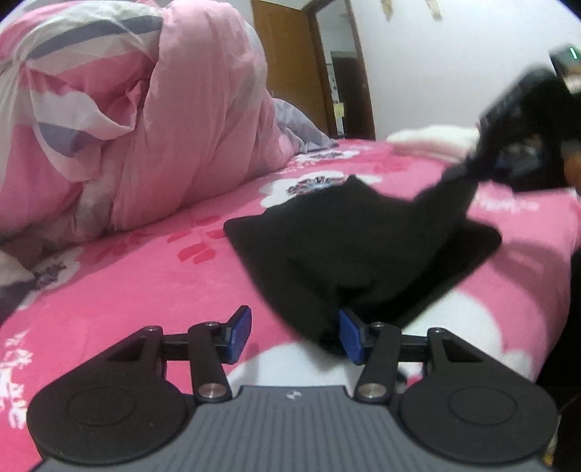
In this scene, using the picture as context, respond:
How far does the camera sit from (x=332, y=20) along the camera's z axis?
210.6cm

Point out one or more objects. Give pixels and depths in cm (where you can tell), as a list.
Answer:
- black garment [355, 251]
- bed [120, 291]: 27.4 cm
- bunched pink quilt [173, 119]: 38.5 cm

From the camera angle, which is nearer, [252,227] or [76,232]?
[252,227]

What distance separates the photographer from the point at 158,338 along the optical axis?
0.086 m

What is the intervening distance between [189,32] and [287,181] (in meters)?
0.393

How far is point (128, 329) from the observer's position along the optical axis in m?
0.203

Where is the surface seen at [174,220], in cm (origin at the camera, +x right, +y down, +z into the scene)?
(-23.0, -5.4, 49.9)

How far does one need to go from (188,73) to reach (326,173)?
0.379m

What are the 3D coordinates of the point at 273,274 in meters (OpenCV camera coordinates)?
(-0.016, 0.023, 0.237)

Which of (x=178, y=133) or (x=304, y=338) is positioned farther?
(x=178, y=133)

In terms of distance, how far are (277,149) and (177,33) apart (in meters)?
0.431

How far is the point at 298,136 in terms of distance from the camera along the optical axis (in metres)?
1.015

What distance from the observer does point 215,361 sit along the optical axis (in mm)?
75

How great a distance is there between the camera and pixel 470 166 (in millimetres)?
184

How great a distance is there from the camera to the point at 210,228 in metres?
0.428

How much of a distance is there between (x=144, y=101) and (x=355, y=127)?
9.752 feet

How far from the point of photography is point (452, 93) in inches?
50.32

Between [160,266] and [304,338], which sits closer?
[304,338]
